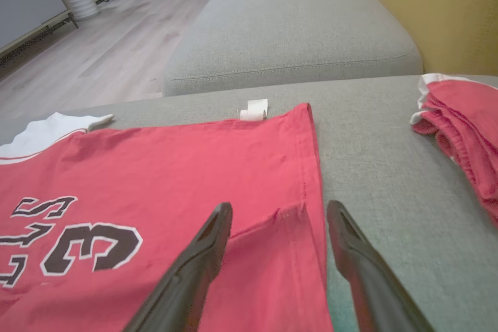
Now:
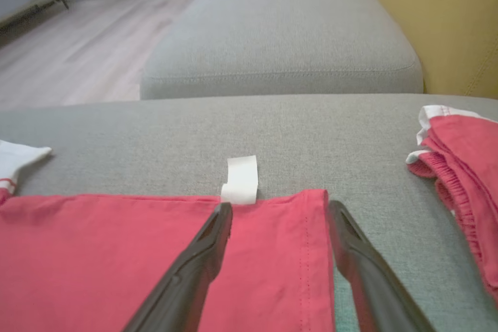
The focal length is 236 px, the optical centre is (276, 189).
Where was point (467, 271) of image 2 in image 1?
[466, 200]
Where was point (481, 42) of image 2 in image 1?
[473, 26]
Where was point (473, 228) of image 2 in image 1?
[467, 159]
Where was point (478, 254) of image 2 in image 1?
[472, 179]
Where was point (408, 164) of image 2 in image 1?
[412, 125]
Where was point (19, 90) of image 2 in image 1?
[38, 105]
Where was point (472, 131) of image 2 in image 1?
[463, 90]
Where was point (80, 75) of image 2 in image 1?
[95, 88]
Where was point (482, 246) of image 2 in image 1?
[475, 172]
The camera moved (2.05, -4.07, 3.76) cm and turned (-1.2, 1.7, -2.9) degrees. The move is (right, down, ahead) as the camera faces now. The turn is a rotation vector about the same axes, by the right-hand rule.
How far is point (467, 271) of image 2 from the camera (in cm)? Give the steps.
Same point in image 1: (466, 200)
Lens distortion: too large to triangulate
Estimated depth: about 14.7 cm
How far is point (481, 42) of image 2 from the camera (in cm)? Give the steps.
Same point in image 1: (473, 26)
Lens distortion: too large to triangulate
Estimated depth: about 33.3 cm
